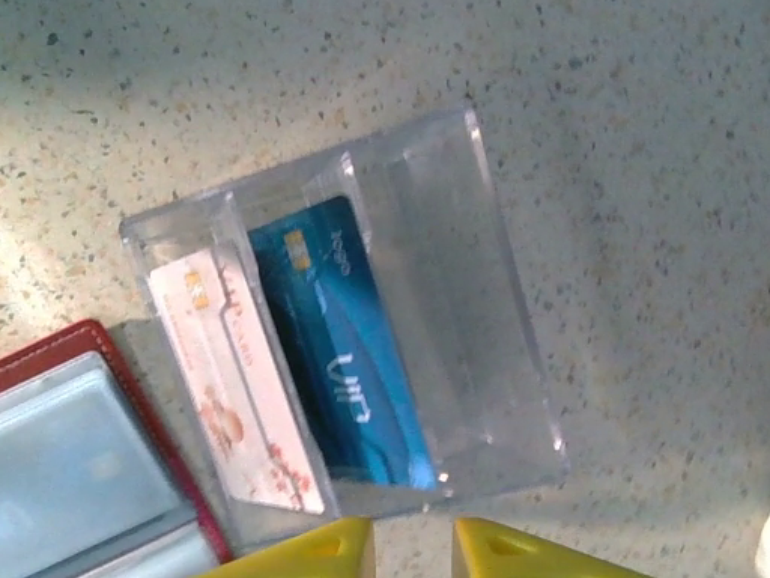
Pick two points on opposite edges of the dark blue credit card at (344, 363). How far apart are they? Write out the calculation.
Real span ≈ 8.4 cm
Edge pixels: (296, 213), (383, 484)
Apparent span = √((383 − 296)² + (484 − 213)²) = 285 px
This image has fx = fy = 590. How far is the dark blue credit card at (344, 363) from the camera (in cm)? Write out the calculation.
Distance = focal length × real span / apparent span = 590 × 8.4 / 285 = 17.4 cm
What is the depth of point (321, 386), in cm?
18.3
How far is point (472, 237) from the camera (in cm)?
21.1
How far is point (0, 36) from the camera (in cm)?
19.4
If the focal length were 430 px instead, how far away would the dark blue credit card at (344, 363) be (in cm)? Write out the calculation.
Distance = focal length × real span / apparent span = 430 × 8.4 / 285 = 12.7 cm
